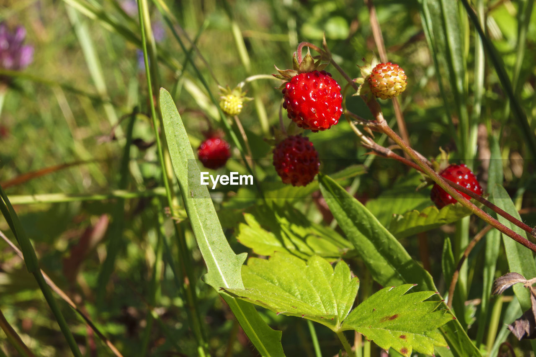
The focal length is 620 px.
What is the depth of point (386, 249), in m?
0.129
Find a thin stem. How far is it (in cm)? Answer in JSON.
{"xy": [462, 260], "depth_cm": 13.3}
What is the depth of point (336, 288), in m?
0.125
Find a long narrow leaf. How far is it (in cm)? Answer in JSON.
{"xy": [213, 232], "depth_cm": 12.1}
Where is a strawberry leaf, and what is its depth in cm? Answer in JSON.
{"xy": [299, 287], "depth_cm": 12.6}
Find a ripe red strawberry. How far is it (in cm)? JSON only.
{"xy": [311, 94], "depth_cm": 12.4}
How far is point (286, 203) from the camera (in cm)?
15.7
